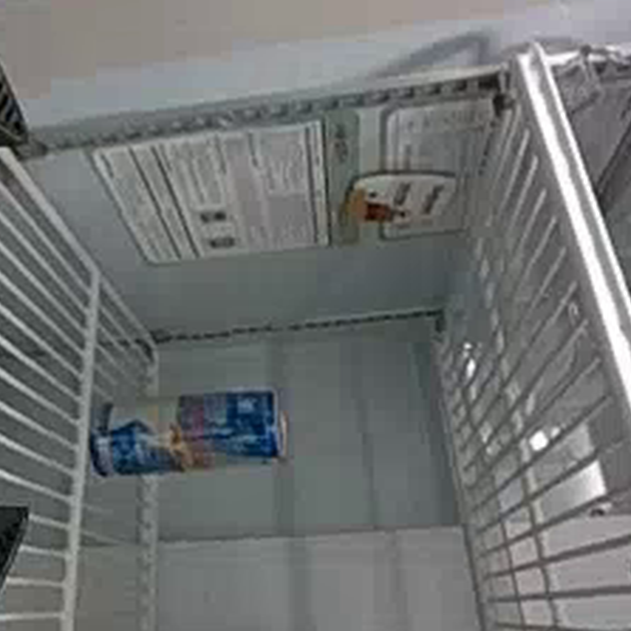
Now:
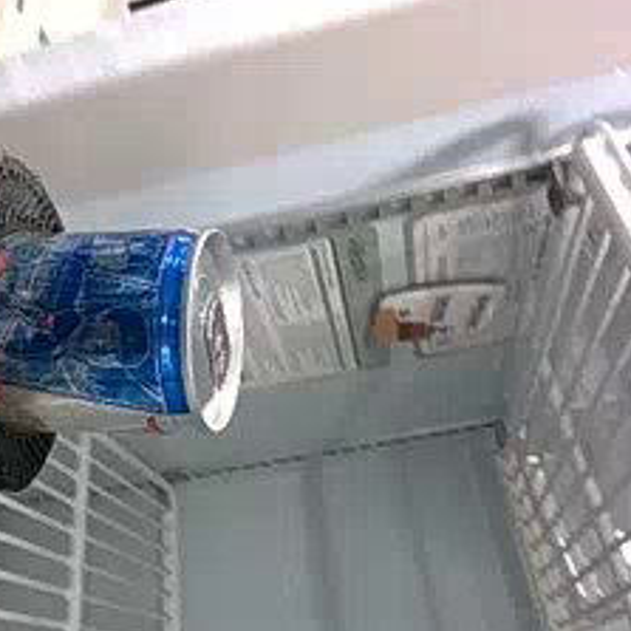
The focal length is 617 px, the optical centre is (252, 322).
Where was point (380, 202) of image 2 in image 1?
[365, 91]
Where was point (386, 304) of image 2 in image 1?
[359, 185]
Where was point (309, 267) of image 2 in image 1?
[302, 144]
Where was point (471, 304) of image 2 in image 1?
[427, 192]
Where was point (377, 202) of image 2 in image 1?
[363, 91]
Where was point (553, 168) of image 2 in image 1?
[499, 77]
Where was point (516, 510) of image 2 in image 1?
[446, 390]
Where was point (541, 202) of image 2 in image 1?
[489, 106]
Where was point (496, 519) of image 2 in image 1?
[429, 390]
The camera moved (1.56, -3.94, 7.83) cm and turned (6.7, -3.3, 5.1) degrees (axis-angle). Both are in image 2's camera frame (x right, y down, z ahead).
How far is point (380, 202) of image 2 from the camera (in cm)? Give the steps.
Same point in image 1: (365, 91)
Lens distortion: small
Corrected for the turn = (365, 91) rotated by (-6.7, 3.3, -5.1) degrees = (380, 158)
Shift in y = 158 - 202 = -44 px
Pixels from centre = 158 - 322 = -164 px
Depth = (focal length * move down - pixels from centre * move ahead) / shift = (617 * (-3.94) - (-164) * 7.83) / (-44) = (-2430.98 - (-1284.12)) / (-44) = -1146.86 / (-44) = 26.1 cm
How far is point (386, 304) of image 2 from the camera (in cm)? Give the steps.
Same point in image 1: (359, 185)
Lens distortion: small
Corrected for the turn = (359, 185) rotated by (-6.7, 3.3, -5.1) degrees = (384, 248)
Shift in y = 248 - 304 = -56 px
Pixels from centre = 248 - 322 = -74 px
Depth = (focal length * move down - pixels from centre * move ahead) / shift = (617 * (-3.94) - (-74) * 7.83) / (-56) = (-2430.98 - (-579.42)) / (-56) = -1851.56 / (-56) = 33.1 cm
